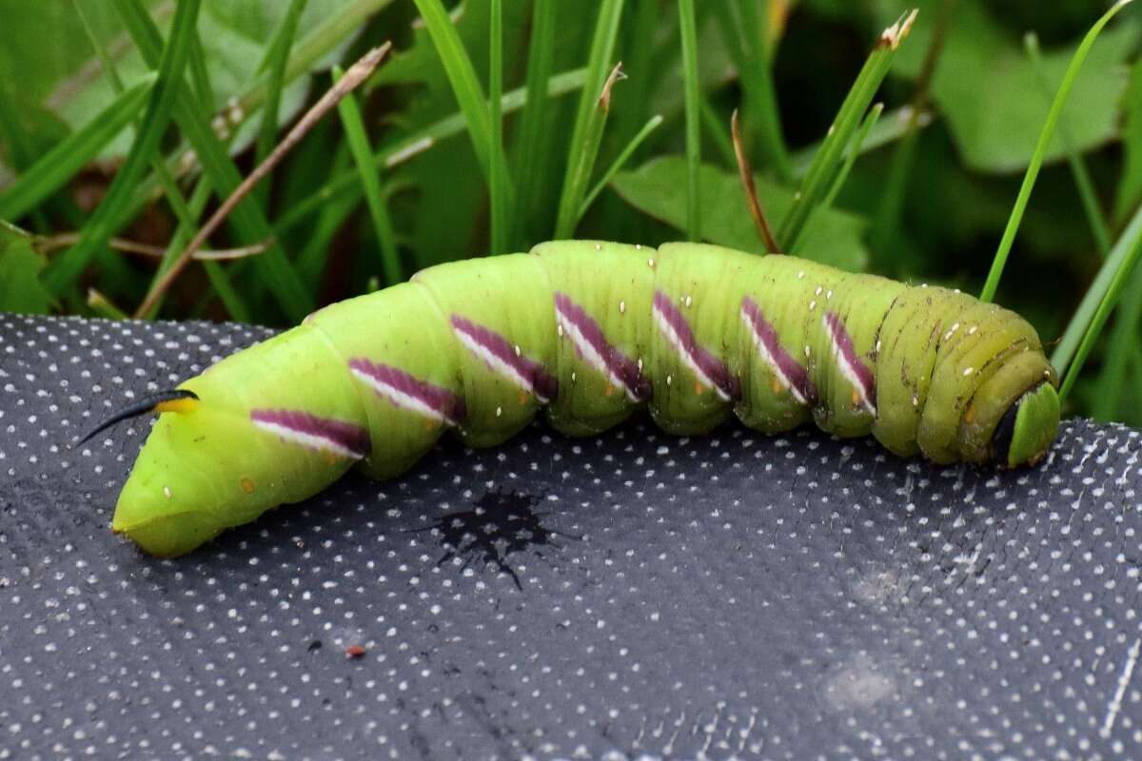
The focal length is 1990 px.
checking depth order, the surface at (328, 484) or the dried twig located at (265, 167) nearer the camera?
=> the surface at (328, 484)
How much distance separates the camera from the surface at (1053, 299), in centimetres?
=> 21.6 centimeters
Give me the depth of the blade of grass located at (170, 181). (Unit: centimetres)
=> 18.1 centimeters
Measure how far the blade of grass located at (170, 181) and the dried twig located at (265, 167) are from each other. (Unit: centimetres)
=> 1.0 centimeters
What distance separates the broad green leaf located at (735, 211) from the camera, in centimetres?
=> 18.9 centimeters
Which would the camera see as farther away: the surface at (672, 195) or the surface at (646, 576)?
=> the surface at (672, 195)
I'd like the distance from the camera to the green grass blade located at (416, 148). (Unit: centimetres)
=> 18.6 centimeters
